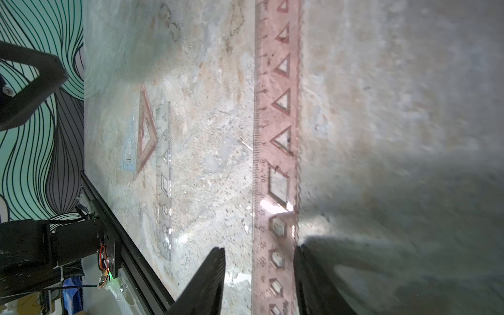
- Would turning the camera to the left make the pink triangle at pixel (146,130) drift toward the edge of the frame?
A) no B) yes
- A
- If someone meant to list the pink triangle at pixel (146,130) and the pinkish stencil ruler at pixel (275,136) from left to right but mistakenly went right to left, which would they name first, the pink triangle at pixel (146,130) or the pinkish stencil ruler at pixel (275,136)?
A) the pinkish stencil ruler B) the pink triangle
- A
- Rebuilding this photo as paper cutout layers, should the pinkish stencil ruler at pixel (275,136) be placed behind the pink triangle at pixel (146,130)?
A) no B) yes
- A
